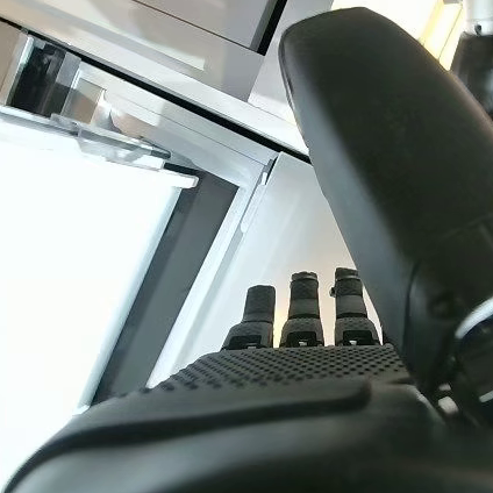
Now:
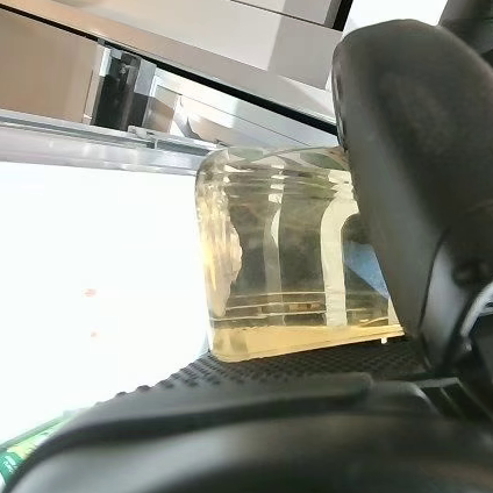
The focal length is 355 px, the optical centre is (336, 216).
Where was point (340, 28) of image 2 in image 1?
[263, 52]
